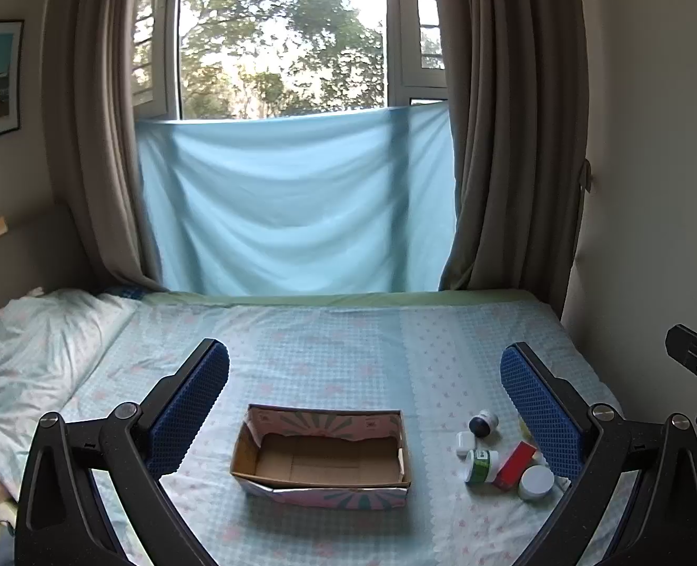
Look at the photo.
1. What's the depth of the point at (461, 371) in this frame?
78.9 centimeters
2. How far away from the viewer does the point at (418, 512) sit?
48.8 centimeters
3. Calculate the distance from the point at (309, 523) to the point at (327, 436).
20.8 centimeters
4. Checking: how far is the point at (327, 436) from my camera right now?
64.9 centimeters
5. Give me the difference in range between the point at (355, 440) and the point at (250, 512), the first being farther.
14.9 centimeters
